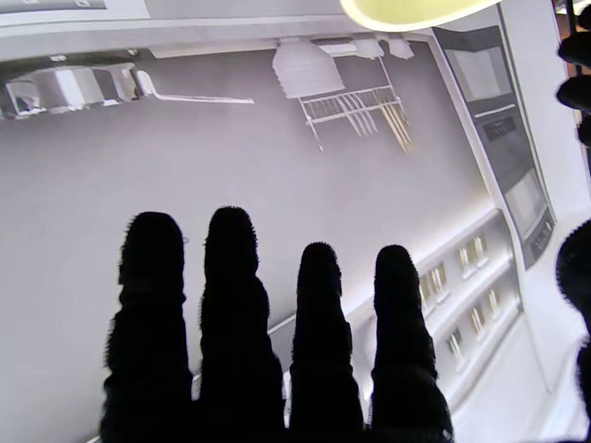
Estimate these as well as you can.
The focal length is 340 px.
1. Give an estimate of the distance between the surface at x=287, y=26 and the surface at x=54, y=414. (in inches)
20.3 inches.
2. Give an estimate of the distance between the surface at x=447, y=230 and the surface at x=16, y=354. (in inches)
24.4 inches.
3. Give an estimate of the distance between the surface at x=383, y=222 and the surface at x=362, y=109. (in inches)
7.0 inches.
4. delta depth the surface at x=362, y=109 vs the surface at x=16, y=354 (inches)?
9.1 inches.
5. Of the surface at x=337, y=211 and the surface at x=54, y=414, which lies nearer to the camera?
The surface at x=54, y=414.
